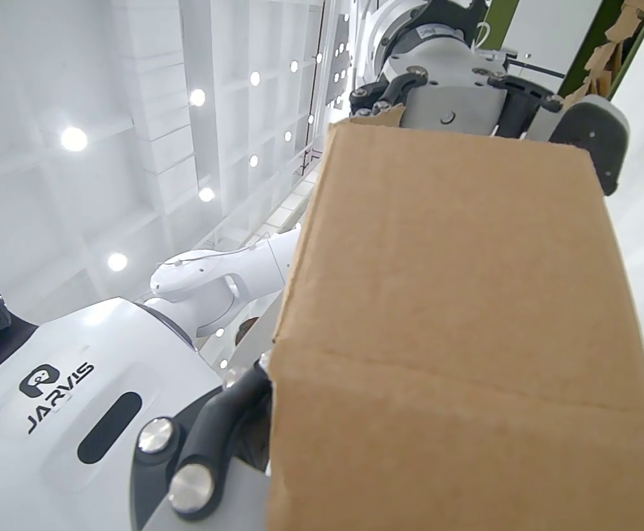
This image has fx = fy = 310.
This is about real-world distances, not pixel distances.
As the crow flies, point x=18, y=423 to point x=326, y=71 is 7.50 meters.
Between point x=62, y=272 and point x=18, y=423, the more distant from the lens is point x=62, y=272.
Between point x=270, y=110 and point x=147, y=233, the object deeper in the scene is point x=270, y=110.
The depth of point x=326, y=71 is 6.44 meters.
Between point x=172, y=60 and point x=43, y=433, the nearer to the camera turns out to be point x=43, y=433.
